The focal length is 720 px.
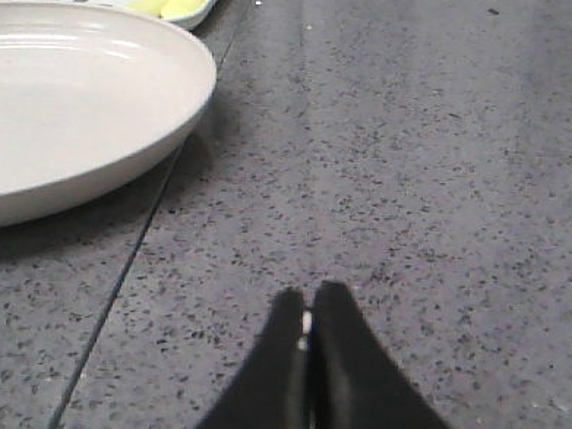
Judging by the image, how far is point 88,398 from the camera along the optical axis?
198mm

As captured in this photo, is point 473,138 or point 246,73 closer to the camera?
point 473,138

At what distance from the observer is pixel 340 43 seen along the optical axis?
1.391 feet

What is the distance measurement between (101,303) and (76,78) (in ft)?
0.550

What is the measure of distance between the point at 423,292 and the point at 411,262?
1.6cm

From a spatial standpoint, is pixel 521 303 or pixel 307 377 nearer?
pixel 307 377

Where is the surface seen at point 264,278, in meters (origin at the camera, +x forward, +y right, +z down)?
(0.240, -0.007, 0.021)

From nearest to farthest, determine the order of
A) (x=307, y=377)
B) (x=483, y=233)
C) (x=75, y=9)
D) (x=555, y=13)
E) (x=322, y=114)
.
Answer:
(x=307, y=377) < (x=483, y=233) < (x=322, y=114) < (x=75, y=9) < (x=555, y=13)

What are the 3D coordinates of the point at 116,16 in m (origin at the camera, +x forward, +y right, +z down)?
(0.374, -0.089, -0.104)

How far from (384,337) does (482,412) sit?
0.035 meters

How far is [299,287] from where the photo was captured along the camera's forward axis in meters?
0.237

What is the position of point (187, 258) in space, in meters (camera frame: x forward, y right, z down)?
(0.248, -0.033, 0.015)

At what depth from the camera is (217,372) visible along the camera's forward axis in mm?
206

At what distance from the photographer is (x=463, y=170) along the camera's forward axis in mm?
303

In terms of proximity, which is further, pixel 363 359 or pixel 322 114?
pixel 322 114

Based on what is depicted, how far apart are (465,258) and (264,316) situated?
0.076m

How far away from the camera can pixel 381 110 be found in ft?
1.146

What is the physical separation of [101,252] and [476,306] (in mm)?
125

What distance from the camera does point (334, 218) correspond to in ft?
0.887

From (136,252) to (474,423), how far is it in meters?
0.122

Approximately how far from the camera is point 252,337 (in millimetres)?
218

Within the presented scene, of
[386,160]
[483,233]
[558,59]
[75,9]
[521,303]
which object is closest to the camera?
[521,303]

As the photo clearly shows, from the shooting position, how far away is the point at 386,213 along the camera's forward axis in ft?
0.900
